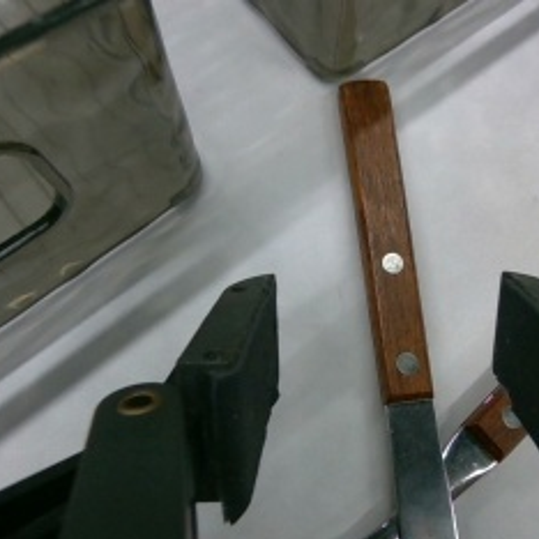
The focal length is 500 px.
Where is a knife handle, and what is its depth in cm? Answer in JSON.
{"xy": [367, 120], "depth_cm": 15.0}
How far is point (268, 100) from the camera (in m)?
0.160
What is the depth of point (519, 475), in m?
0.134
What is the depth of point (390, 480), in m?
0.131
